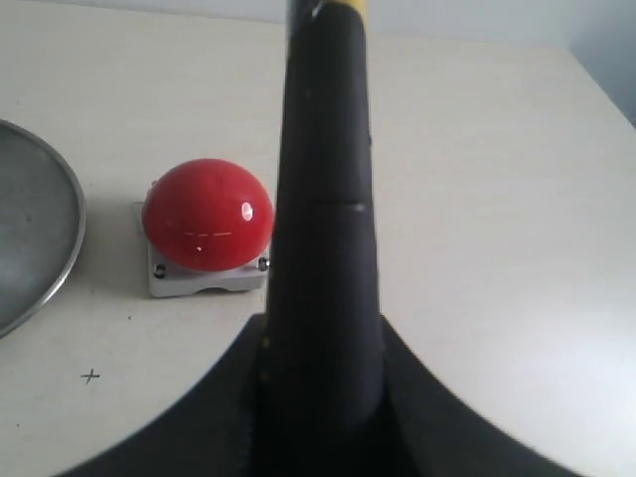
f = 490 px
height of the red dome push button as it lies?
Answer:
7.5 cm.
